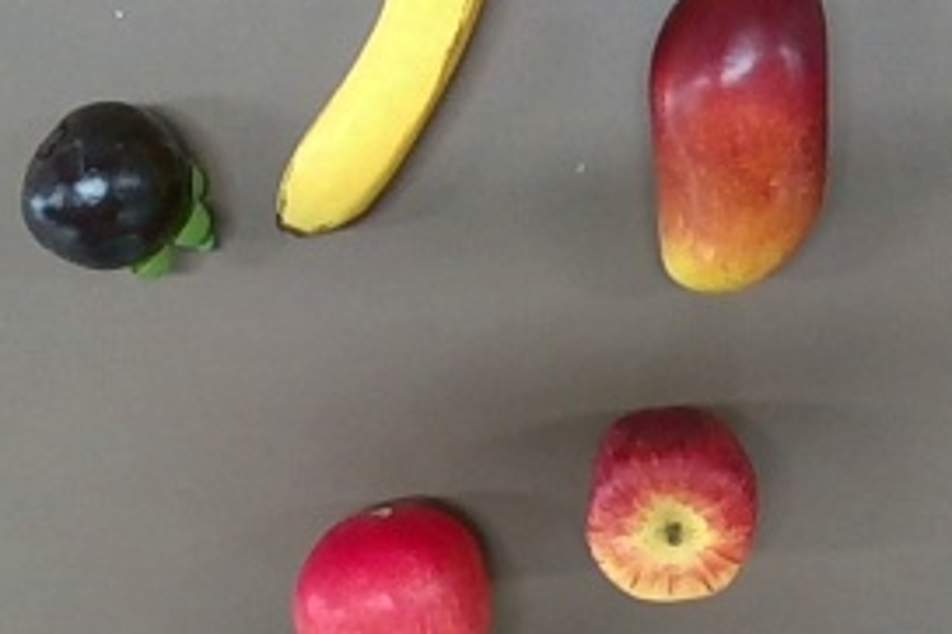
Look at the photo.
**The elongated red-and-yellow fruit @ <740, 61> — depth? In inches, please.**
18.0 in

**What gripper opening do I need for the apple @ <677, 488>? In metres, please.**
0.060 m

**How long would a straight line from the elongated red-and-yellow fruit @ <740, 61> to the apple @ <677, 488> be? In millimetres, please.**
155 mm

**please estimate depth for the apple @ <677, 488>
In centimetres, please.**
49.1 cm

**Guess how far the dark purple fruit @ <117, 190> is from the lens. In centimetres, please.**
48.9 cm

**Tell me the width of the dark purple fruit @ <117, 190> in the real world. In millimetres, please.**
65 mm

